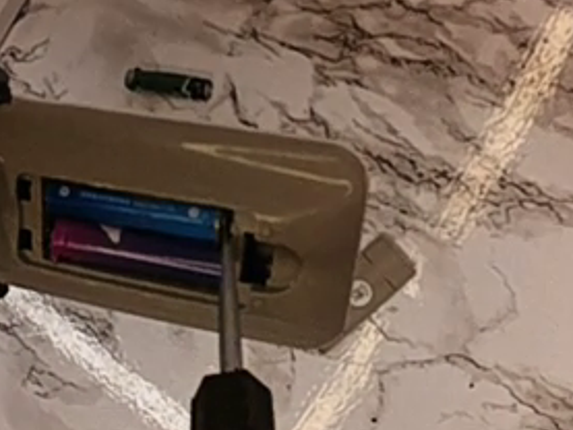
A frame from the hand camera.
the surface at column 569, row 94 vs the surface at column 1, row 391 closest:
The surface at column 569, row 94
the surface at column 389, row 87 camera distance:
31.4 cm
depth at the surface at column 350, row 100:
31.8 cm
